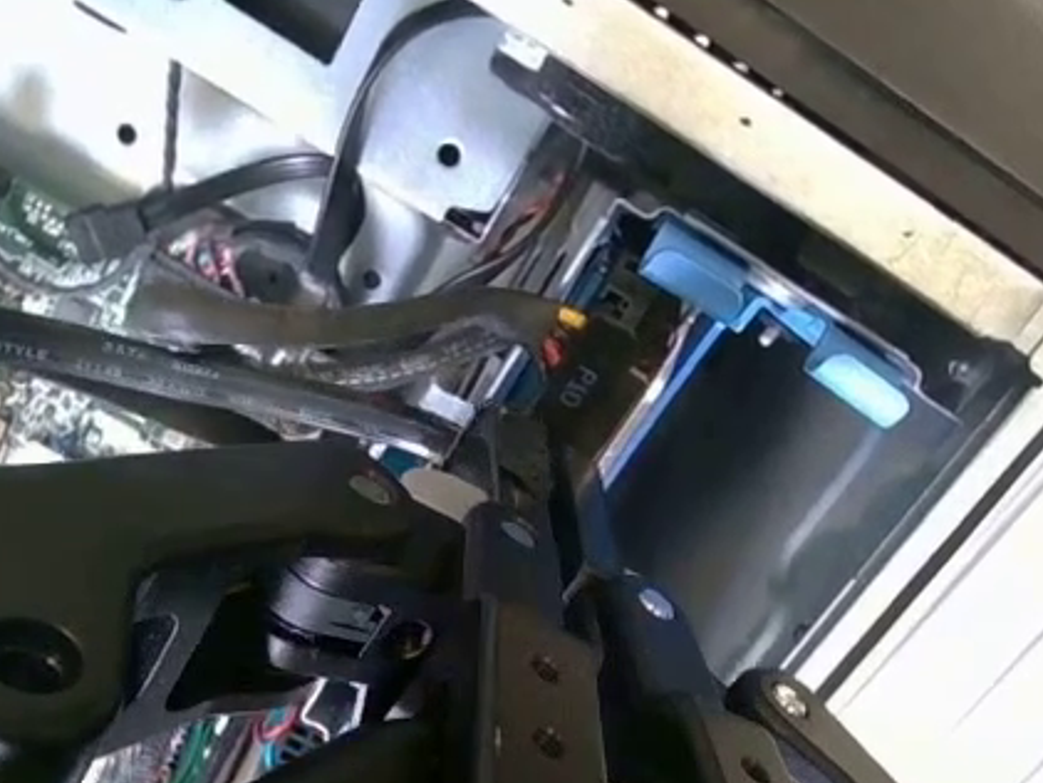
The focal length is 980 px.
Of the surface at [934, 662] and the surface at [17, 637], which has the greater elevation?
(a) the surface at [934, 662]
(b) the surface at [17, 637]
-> b
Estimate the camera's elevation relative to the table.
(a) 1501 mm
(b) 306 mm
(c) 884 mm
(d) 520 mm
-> b
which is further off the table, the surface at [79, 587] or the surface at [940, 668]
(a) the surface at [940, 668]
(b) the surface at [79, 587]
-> b
